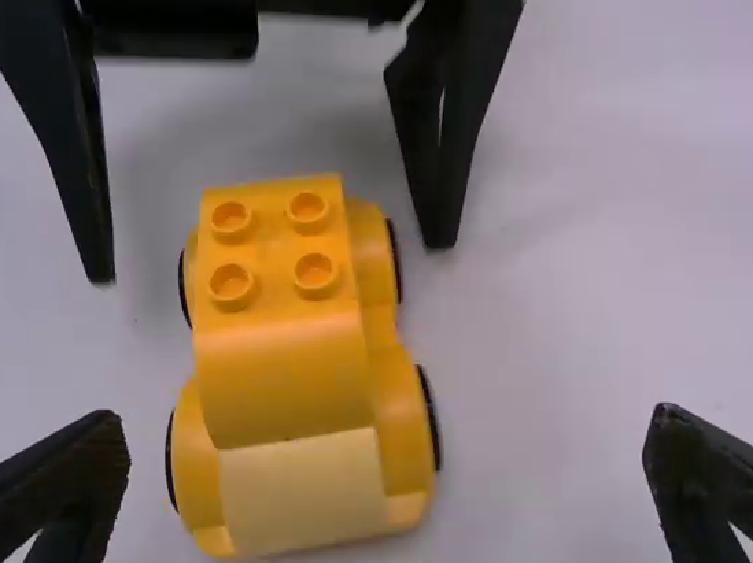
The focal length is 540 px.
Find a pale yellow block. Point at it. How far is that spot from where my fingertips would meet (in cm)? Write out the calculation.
Where the fingertips would meet: pixel (384, 437), depth ≈ 9.5 cm
Pale yellow block: pixel (310, 491), depth ≈ 11.0 cm
Ahead = object depth − fingertip depth = 11.0 − 9.5 = 1.5 cm
Right of the fingertips ≈ -1.5 cm
Down from the fingertips ≈ 1.7 cm
Straight-line distance = √(ahead² + right² + down²) = √(1.5² + (-1.5)² + 1.7²) = 2.7 cm
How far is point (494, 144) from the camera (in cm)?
21.4
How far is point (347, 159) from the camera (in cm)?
21.0
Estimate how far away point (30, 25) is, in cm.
11.5
